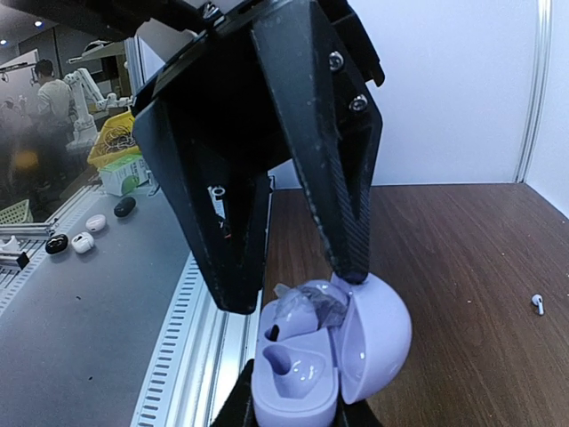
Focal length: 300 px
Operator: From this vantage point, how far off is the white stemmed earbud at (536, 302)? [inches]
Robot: 12.8 in
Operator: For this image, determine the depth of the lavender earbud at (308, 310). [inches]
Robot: 3.1 in
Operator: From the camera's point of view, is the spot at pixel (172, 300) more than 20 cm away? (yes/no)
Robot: yes
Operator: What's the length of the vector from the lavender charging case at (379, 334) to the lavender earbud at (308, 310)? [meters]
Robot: 0.025 m
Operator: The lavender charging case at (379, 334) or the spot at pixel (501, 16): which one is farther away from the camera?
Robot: the spot at pixel (501, 16)
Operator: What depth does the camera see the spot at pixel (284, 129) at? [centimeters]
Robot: 7.2 cm
